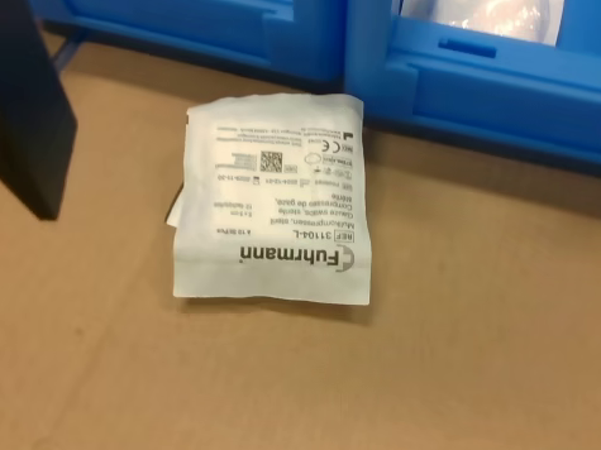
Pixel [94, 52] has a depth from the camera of 36.1 cm.
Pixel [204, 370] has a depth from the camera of 28.1 cm.
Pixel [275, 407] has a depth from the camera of 27.4 cm.
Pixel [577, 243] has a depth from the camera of 30.8 cm.
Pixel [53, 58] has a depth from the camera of 35.8 cm.
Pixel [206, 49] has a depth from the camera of 33.7 cm.
